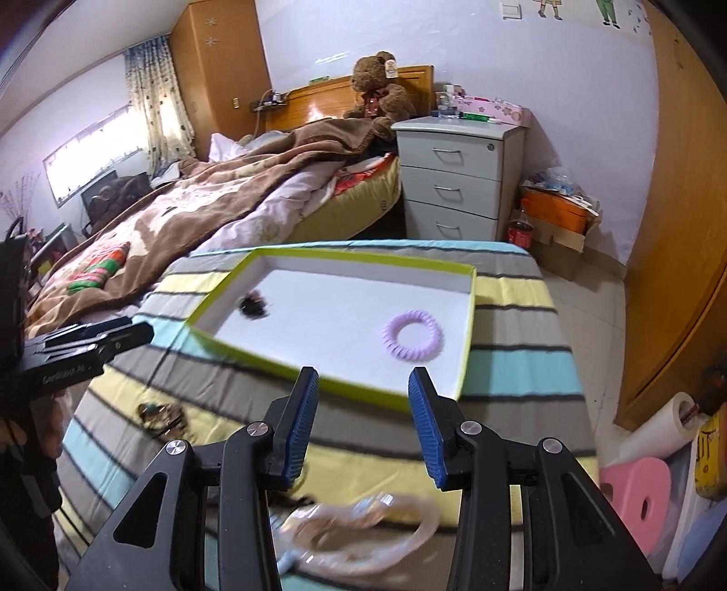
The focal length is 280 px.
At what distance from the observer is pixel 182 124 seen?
180.5cm

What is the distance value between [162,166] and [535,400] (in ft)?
9.824

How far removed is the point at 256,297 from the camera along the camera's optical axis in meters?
0.309

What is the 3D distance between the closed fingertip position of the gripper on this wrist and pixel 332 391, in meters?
0.096

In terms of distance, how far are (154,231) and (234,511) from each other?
1.096m

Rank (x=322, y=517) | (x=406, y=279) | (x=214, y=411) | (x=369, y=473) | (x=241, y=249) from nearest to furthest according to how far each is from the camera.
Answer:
(x=322, y=517) < (x=369, y=473) < (x=214, y=411) < (x=406, y=279) < (x=241, y=249)

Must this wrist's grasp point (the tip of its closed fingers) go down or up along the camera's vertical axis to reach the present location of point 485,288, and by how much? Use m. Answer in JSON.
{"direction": "up", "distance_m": 0.055}

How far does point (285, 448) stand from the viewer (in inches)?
2.74

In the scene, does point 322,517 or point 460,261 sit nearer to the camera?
point 322,517

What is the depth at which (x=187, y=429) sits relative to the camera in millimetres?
204

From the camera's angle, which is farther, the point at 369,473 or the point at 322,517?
the point at 369,473

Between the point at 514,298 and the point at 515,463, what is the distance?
24.1cm

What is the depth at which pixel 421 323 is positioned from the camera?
0.260m

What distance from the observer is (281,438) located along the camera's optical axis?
0.073 m

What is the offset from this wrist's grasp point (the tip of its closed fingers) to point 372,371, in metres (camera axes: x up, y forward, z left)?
(-0.019, 0.101, -0.008)

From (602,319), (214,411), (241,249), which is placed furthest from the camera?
(602,319)

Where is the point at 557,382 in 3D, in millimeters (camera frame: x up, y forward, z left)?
(-65, 188, -166)

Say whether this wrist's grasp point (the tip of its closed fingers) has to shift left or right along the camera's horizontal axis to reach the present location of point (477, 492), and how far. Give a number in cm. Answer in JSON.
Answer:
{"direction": "right", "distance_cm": 2.7}

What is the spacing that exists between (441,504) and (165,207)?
1.301m

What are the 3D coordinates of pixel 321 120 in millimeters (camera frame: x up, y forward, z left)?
(1203, 1520, 263)

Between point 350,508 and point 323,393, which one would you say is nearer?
point 350,508

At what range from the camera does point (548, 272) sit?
1.012 metres

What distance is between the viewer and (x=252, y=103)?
5.451ft

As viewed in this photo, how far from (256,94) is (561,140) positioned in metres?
2.120

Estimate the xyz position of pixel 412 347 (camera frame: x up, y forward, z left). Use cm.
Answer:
(-3.6, 23.9, -4.5)

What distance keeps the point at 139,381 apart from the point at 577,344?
44.35 inches

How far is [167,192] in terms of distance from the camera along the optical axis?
140.3 centimetres
